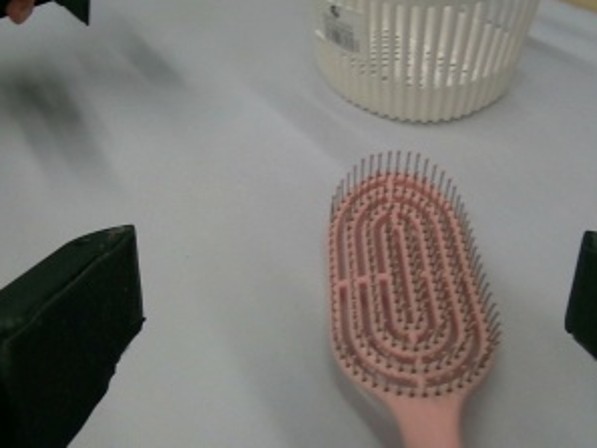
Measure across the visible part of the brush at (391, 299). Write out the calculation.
Physical size ≈ 7.5 cm
Opposite edges: (331, 302), (490, 296)
Apparent size = √((490 - 331)² + (302 - 296)²) = 159 px
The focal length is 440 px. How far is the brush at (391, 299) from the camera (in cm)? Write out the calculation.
Depth = focal length · physical size / apparent size = 440 · 7.5 / 159 = 20.8 cm
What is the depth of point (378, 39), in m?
0.252
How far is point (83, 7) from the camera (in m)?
0.292
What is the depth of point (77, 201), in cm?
28.4
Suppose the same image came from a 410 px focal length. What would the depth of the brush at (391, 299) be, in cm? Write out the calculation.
Depth = focal length · physical size / apparent size = 410 · 7.5 / 159 = 19.3 cm
